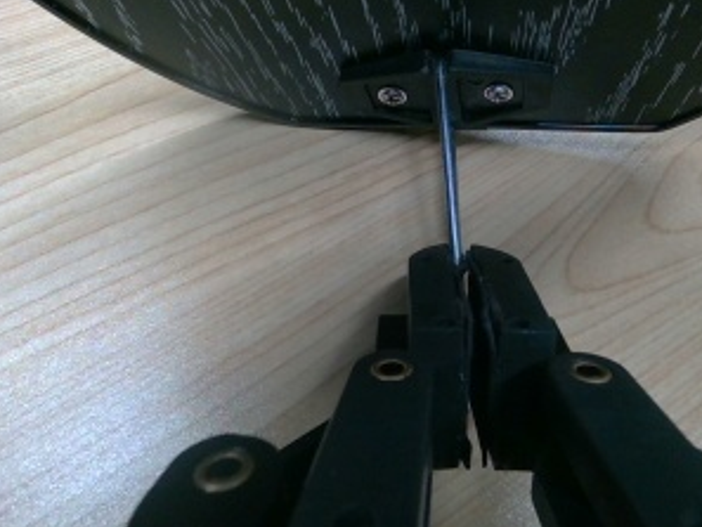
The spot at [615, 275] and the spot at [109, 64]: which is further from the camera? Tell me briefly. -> the spot at [109, 64]
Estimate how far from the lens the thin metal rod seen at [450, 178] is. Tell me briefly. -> 9.8 cm.
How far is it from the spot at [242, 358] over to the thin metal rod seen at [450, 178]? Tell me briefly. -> ~5.7 cm
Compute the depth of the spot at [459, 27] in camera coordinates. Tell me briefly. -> 9.0 cm or so.
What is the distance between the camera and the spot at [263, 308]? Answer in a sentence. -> That's 11.7 cm.
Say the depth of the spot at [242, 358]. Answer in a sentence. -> I'd say 11.1 cm.
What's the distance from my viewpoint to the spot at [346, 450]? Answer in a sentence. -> It's about 5.6 cm away.
